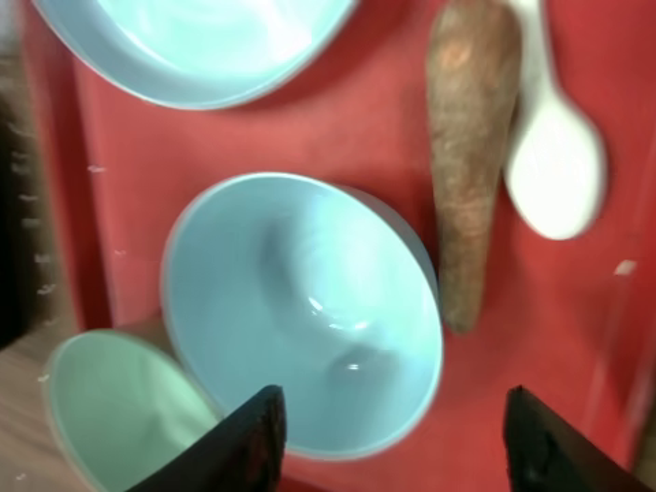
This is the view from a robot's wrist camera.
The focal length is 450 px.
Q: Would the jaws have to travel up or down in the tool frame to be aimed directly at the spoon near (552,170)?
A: Up.
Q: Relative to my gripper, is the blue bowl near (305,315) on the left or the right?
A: Left.
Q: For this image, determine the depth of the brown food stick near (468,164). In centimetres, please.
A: 15.3 centimetres.
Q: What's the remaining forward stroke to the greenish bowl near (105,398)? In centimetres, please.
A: 10.9 centimetres.
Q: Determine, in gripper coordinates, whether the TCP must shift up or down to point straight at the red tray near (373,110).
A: Up.
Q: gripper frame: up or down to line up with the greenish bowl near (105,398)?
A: Down.
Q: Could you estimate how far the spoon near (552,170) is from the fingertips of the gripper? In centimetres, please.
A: 10.6 centimetres.
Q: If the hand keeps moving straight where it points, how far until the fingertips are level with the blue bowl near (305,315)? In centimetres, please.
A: 11.2 centimetres.
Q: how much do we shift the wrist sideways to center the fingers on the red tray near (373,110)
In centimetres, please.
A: Left by 0.9 centimetres.
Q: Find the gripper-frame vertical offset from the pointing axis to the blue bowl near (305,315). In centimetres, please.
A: Down by 5.1 centimetres.
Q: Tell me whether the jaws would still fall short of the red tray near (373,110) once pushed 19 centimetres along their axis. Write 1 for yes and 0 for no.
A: 0
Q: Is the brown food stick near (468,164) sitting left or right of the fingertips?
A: Right.
